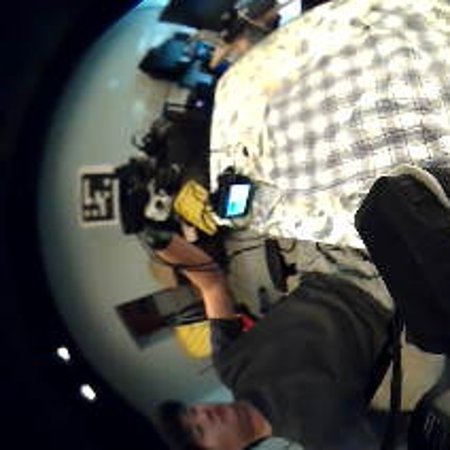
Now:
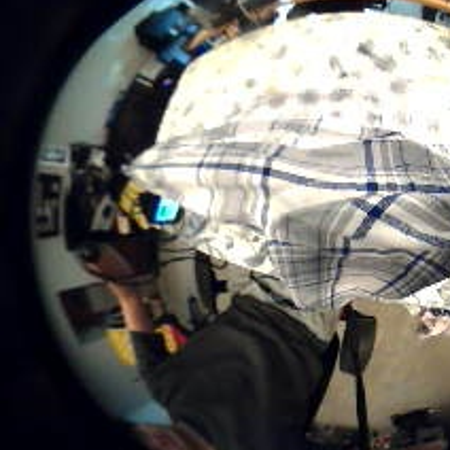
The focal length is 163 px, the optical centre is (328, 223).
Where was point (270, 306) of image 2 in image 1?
[336, 278]
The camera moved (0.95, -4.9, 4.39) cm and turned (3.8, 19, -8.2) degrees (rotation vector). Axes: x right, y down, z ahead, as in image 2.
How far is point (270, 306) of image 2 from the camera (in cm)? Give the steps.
Match in image 1: (336, 278)
Lens distortion: too large to triangulate
Estimated depth ≈ 51.4 cm
